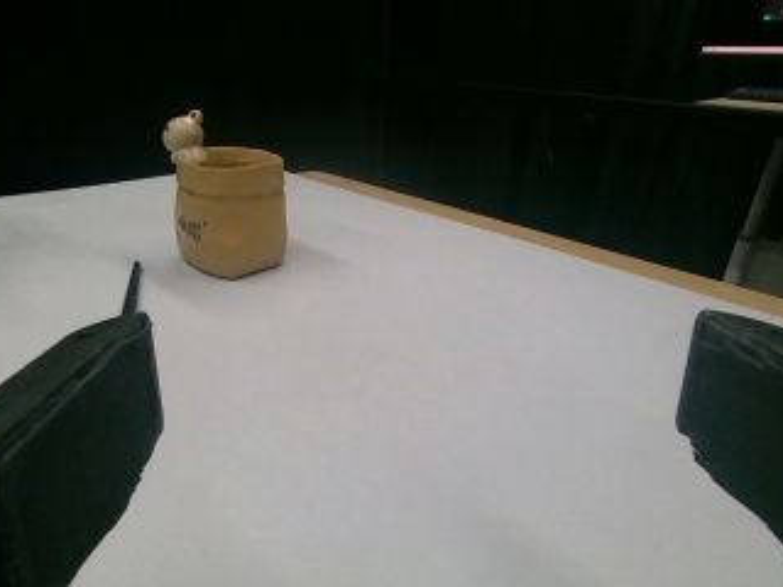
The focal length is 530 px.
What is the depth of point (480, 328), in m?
0.32
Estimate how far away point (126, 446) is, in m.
0.08
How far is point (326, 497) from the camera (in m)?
0.20
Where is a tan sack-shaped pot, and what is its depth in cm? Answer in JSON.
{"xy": [228, 211], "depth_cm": 35.1}
